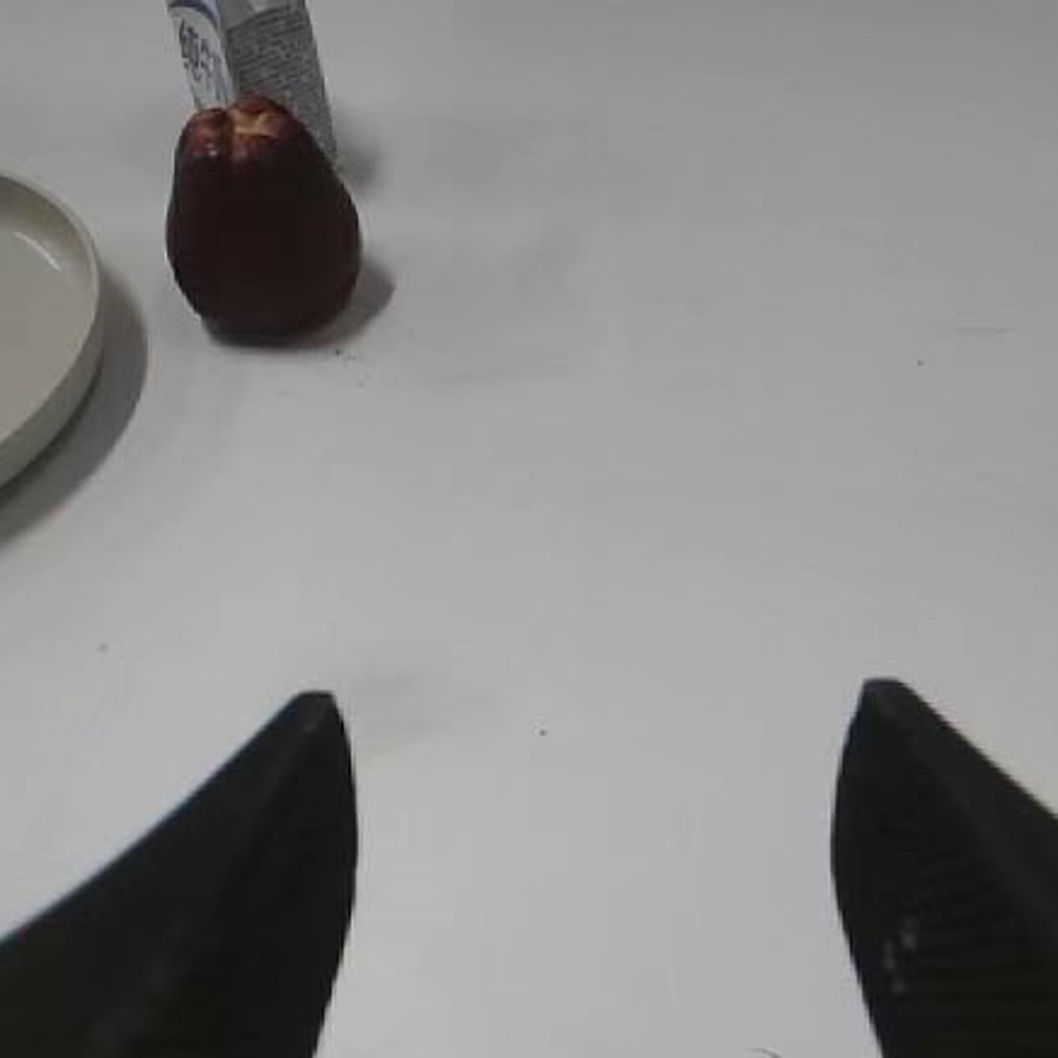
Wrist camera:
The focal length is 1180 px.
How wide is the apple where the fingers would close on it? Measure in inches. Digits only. 2.5
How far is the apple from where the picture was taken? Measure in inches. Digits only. 15.8
